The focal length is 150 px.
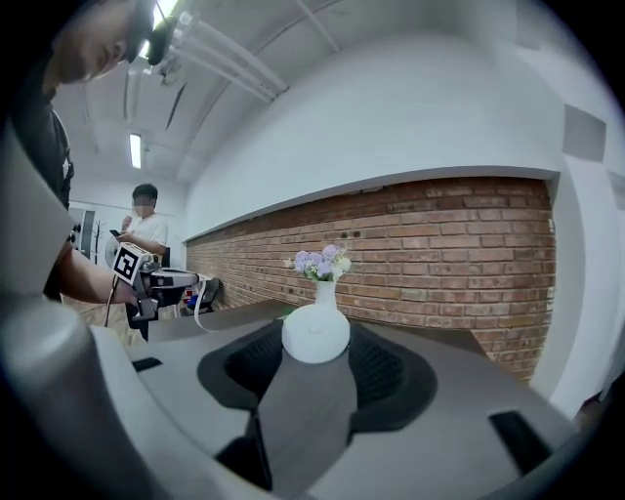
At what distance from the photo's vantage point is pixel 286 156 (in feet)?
2.97

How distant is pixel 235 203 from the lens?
1275 mm

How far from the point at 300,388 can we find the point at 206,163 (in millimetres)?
3617

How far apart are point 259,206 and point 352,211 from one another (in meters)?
0.68

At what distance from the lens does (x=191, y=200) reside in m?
2.63

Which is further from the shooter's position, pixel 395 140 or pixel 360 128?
pixel 360 128

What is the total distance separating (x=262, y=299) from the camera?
1.16m

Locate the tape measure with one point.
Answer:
[315, 334]

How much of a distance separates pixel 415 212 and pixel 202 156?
353.5cm

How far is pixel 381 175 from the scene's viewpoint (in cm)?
55.9

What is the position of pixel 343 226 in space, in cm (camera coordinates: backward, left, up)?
(-79.9, -14.9, 14.0)

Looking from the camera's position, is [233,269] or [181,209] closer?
[233,269]

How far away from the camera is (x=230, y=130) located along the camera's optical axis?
1720 mm

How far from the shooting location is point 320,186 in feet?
2.40

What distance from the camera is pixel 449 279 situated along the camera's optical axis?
1.627 ft

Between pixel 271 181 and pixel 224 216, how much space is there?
823mm

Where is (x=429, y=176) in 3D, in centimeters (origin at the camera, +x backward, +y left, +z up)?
(-49.4, -47.7, 31.9)

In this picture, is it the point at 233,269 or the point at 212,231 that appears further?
the point at 212,231
